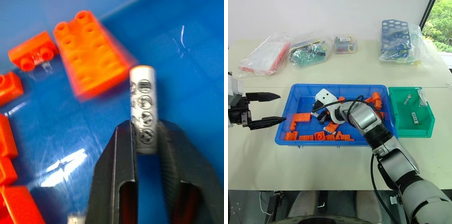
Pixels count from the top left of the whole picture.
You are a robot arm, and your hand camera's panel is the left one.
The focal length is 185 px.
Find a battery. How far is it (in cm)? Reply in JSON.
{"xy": [142, 108], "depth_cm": 9.4}
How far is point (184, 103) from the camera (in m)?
0.111
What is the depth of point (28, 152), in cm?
12.4
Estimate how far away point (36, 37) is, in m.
0.140
